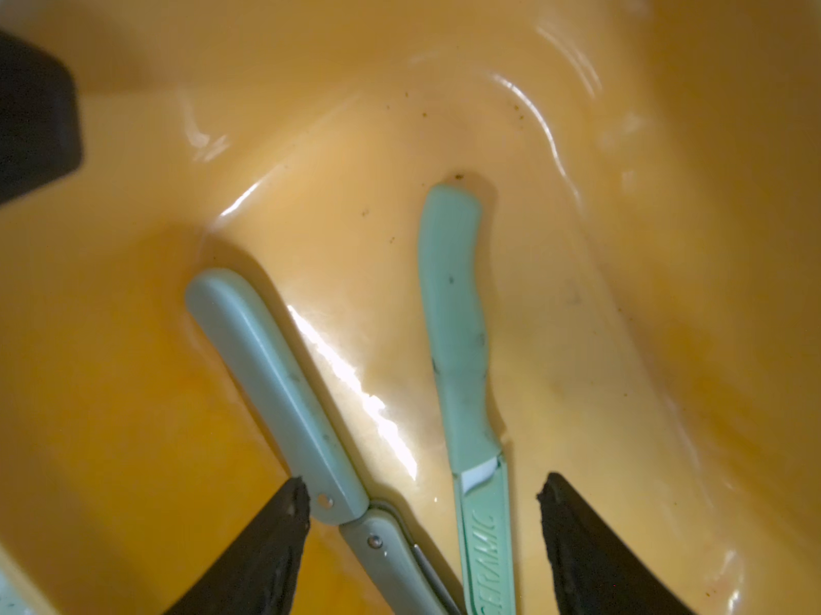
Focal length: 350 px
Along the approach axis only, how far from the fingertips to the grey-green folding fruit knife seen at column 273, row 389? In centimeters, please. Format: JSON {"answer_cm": 3.1}
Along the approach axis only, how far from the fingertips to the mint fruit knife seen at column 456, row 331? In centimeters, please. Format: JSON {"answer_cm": 3.0}
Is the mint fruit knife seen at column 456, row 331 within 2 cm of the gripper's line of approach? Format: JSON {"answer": false}
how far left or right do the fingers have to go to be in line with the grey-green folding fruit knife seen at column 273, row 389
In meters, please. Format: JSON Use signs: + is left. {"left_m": 0.051}
